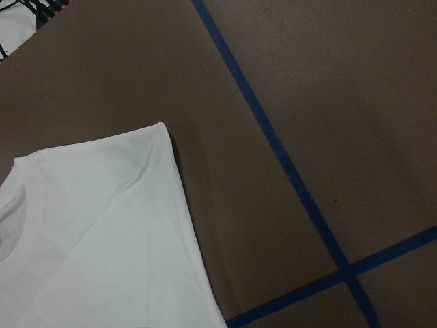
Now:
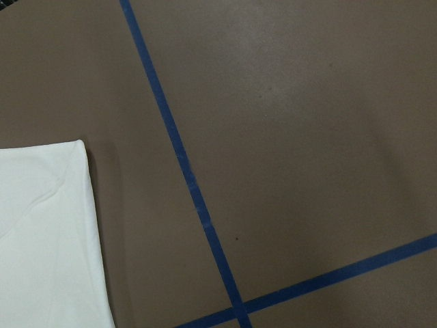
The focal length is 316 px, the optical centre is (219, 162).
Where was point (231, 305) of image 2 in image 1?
[337, 268]
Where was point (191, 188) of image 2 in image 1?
[279, 156]
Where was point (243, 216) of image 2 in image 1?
[339, 178]
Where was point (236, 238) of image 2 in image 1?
[334, 201]
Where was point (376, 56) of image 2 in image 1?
out of view
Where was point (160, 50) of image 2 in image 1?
[230, 25]
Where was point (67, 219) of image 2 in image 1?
[155, 202]
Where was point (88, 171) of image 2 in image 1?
[171, 152]
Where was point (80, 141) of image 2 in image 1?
[161, 123]
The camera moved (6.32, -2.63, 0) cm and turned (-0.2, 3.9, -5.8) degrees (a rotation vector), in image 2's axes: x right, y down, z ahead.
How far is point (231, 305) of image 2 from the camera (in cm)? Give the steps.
Match in image 1: (337, 268)
Lens distortion: small
Corrected for the turn = (337, 268) rotated by (0.2, -3.9, 5.8) degrees = (302, 275)
Parallax in x = 302 - 231 = 71 px
Pixels from centre = 302 - 219 = 83 px
Depth = (focal length × move right - pixels from centre × move ahead) / parallax = (316 × 6.32 - 83 × 0) / 71 = (1997.12 - 0) / 71 = 1997.12 / 71 = 28.1 cm
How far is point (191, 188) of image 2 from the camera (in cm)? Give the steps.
Match in image 1: (279, 156)
Lens distortion: small
Corrected for the turn = (279, 156) rotated by (0.2, -3.9, 5.8) degrees = (257, 160)
Parallax in x = 257 - 191 = 66 px
Pixels from centre = 257 - 219 = 38 px
Depth = (focal length × move right - pixels from centre × move ahead) / parallax = (316 × 6.32 - 38 × 0) / 66 = (1997.12 - 0) / 66 = 1997.12 / 66 = 30.3 cm
